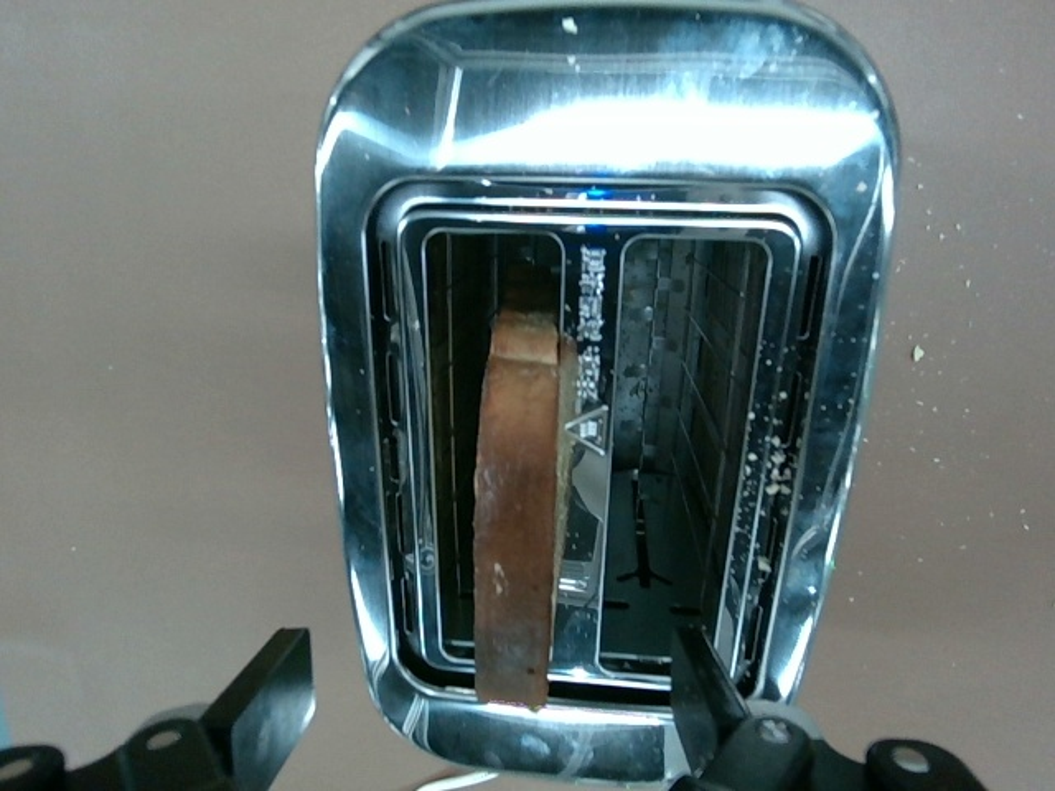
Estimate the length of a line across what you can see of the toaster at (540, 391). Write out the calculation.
True size ≈ 14.8 cm
Endpoints: (327, 391), (867, 391)
Size in pixels = 867 - 327 = 540 px
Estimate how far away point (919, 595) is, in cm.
38.6
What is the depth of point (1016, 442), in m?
0.348
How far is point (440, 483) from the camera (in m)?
0.192
